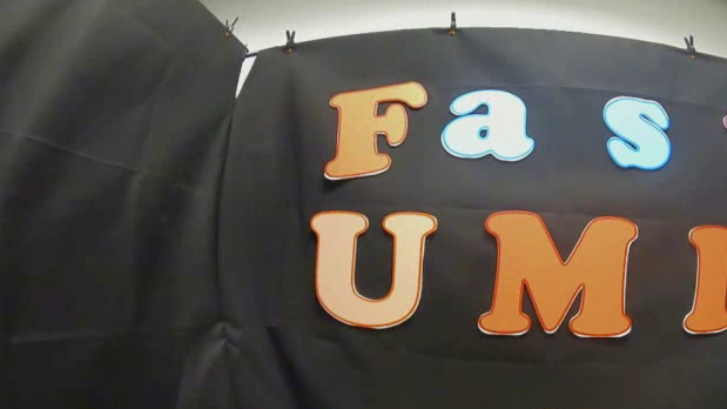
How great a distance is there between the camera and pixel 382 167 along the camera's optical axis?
1042 millimetres

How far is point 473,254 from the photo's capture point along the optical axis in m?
0.884

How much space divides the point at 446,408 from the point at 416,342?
21.5 cm

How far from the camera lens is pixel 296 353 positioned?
0.965 metres

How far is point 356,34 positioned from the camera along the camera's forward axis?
1.275 meters

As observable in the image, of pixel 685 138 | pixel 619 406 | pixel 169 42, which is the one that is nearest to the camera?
pixel 619 406

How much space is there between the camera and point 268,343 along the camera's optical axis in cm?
98.8

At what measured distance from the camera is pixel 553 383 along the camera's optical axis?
0.729 metres

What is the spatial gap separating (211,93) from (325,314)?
0.917 metres

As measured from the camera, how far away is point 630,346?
687 millimetres

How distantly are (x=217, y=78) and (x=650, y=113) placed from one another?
55.80 inches

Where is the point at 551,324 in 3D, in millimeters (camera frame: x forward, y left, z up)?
(774, -445, -323)

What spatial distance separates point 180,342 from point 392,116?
0.918 m

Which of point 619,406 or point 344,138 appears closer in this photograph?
point 619,406

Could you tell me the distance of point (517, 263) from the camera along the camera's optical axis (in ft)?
2.760

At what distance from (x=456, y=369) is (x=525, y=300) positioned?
26.3 centimetres

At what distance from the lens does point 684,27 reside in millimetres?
1069

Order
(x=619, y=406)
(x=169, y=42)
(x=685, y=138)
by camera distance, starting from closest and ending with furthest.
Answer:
(x=619, y=406) → (x=685, y=138) → (x=169, y=42)

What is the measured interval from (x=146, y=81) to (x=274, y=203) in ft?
1.955

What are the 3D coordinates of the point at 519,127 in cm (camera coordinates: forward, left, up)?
(94.2, -41.2, 24.9)

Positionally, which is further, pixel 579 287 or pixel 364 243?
pixel 364 243

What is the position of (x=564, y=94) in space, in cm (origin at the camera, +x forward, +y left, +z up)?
(93.2, -55.4, 38.0)
